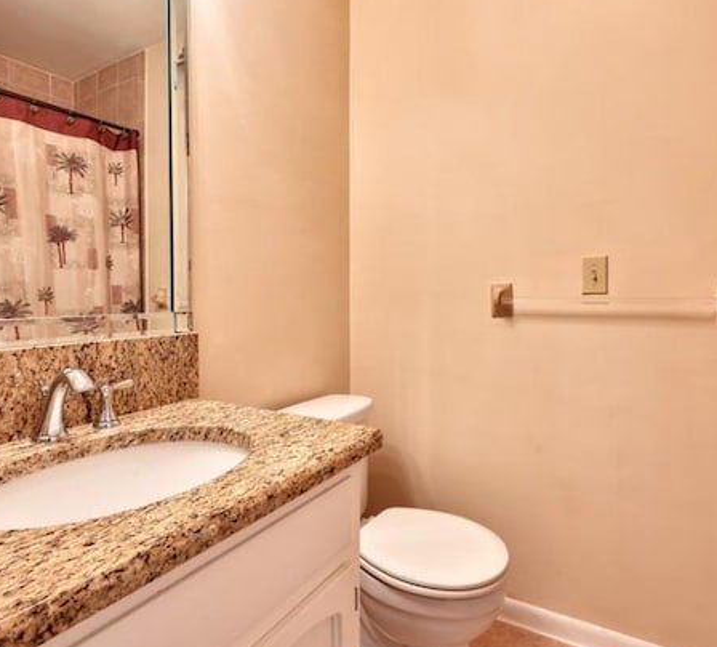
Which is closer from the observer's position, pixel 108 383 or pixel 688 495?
pixel 108 383

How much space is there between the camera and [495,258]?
1.57 meters

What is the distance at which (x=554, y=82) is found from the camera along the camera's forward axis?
1.46 m

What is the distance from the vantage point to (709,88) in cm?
129

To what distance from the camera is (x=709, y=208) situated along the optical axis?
4.26ft

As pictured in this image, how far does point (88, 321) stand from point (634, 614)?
1671 mm

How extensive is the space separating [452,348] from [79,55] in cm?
130

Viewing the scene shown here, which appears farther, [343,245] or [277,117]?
[343,245]

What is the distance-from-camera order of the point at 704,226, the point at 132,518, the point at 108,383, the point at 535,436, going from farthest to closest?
the point at 535,436 → the point at 704,226 → the point at 108,383 → the point at 132,518

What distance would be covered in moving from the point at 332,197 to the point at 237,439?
108 cm

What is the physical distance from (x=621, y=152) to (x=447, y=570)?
1215 millimetres

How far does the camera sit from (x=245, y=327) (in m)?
1.37

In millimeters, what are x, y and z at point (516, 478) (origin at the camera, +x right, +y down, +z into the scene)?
(500, 493, 1583)

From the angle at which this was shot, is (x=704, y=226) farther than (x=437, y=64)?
No

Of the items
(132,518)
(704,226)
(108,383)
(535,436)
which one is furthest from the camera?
(535,436)

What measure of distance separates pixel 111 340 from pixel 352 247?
1.03 m

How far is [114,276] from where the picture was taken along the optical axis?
106 centimetres

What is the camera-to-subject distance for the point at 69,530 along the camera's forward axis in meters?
0.52

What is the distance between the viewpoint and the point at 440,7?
63.7 inches

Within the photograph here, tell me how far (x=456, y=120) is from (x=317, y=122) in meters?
0.47

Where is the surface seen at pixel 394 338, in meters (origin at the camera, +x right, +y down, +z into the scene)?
(0.13, 0.05, 1.76)

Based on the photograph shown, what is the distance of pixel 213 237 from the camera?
1267mm

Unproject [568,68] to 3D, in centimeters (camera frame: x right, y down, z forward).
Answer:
(62, -76, 144)
